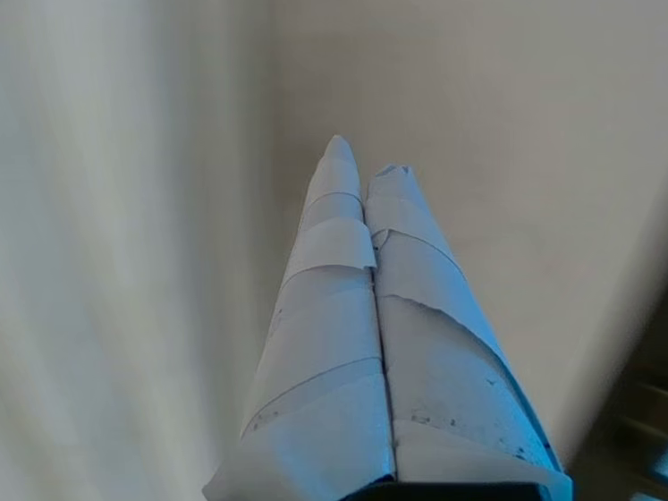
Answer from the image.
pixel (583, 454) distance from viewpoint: 51.0 cm.
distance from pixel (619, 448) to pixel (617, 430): 2.2 cm.
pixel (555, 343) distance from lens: 44.9 cm.
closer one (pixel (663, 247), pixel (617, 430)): Pixel (663, 247).
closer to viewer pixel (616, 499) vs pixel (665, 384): Pixel (665, 384).
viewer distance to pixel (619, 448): 49.0 cm.
